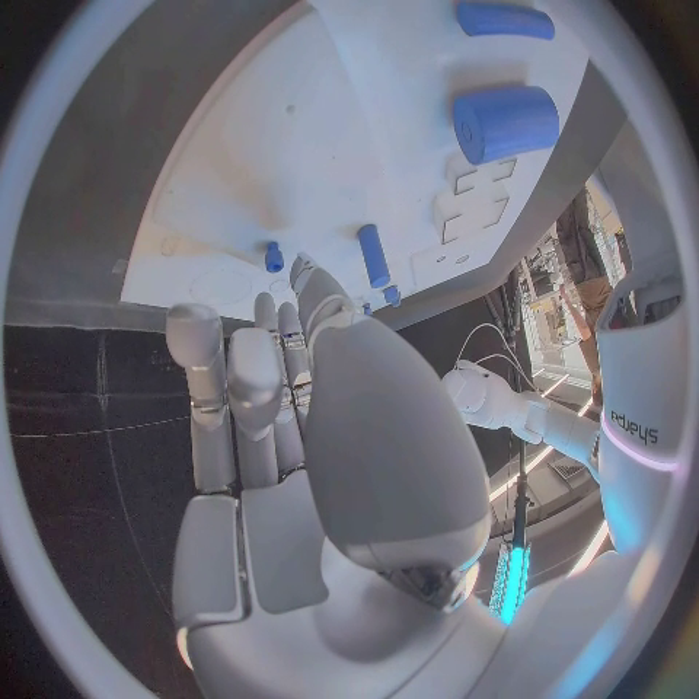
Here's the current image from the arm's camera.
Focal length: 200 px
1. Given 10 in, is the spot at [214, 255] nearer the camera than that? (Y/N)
Y.
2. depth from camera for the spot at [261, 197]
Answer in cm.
10.2
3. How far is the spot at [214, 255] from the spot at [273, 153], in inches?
3.6
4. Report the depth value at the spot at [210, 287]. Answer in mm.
168
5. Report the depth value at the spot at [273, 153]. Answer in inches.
3.1
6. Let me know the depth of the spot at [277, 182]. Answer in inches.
3.8
